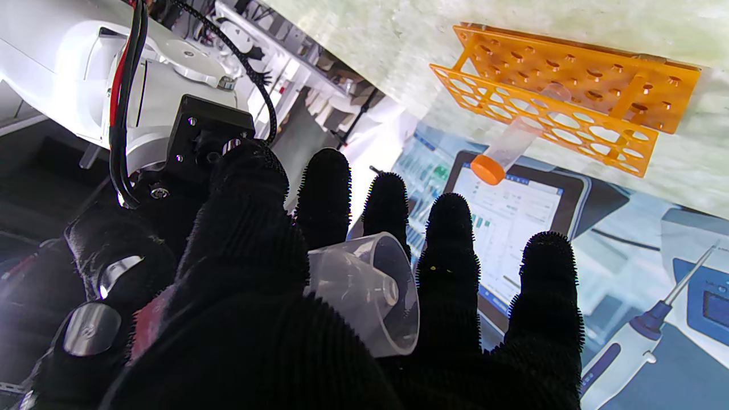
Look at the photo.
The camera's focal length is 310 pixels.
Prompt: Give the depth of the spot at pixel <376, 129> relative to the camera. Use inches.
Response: I'd estimate 52 in.

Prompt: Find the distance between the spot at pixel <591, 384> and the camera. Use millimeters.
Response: Roughly 510 mm.

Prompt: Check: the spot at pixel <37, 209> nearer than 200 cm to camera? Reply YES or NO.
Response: NO.

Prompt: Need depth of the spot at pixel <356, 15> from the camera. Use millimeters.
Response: About 476 mm.

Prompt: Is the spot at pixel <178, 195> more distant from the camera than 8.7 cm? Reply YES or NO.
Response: YES.

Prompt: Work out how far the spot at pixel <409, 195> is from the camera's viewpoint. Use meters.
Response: Roughly 1.06 m from the viewpoint.

